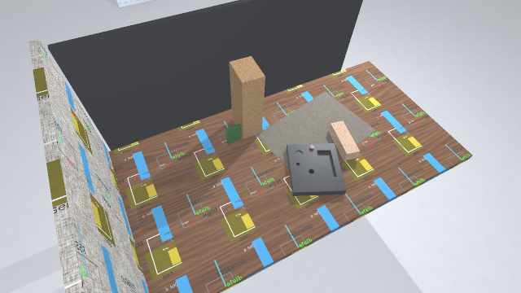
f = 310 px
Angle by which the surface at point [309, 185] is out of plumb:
90°
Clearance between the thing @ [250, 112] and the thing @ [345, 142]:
23.7 cm
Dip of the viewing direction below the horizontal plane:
54°
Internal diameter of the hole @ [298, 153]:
2.6 cm
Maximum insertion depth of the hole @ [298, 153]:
0.3 cm
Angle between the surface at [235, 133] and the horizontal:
90°
